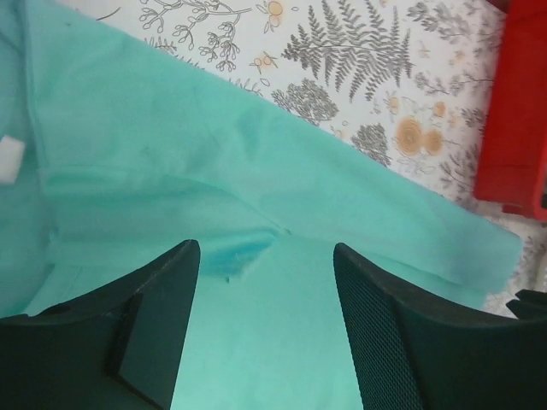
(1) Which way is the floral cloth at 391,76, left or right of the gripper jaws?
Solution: right
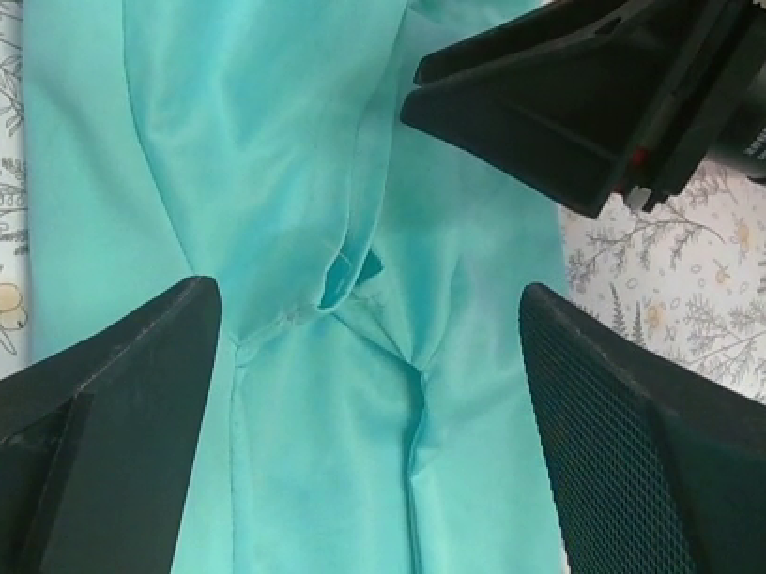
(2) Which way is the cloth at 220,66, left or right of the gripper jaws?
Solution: left
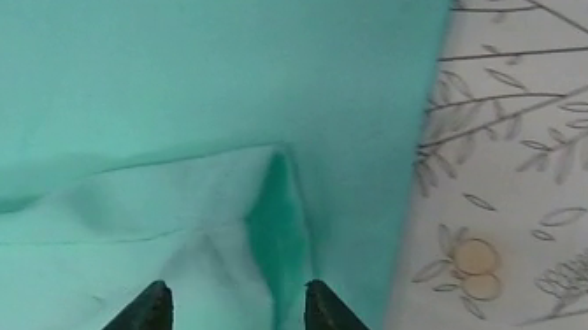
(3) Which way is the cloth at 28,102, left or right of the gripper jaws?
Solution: left
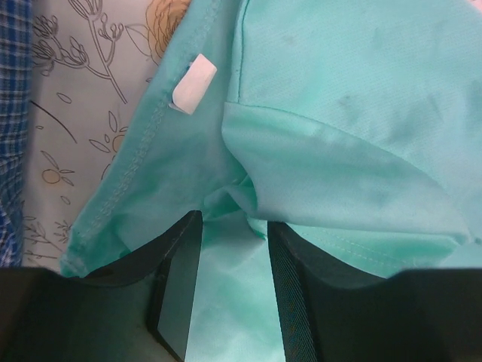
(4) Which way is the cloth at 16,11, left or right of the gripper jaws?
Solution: left
